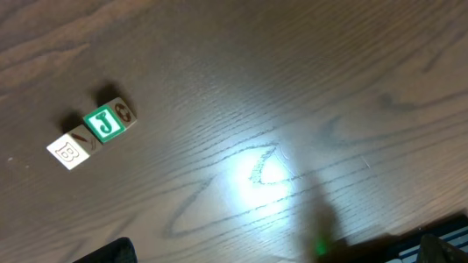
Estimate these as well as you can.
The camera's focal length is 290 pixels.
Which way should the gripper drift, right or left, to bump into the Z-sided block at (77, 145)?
left
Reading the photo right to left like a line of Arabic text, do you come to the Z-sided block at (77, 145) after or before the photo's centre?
after
